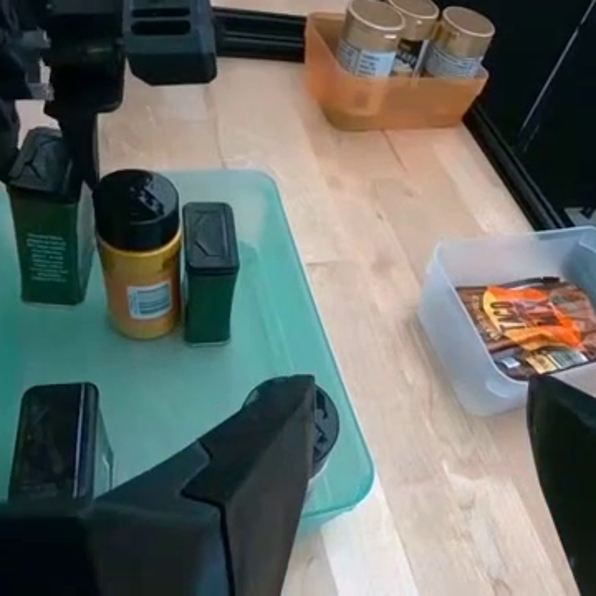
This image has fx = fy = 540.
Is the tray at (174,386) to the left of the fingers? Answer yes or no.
yes
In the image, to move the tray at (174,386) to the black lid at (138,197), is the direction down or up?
up
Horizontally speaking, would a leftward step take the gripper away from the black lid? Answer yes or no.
no
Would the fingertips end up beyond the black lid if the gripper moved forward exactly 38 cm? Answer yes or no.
yes
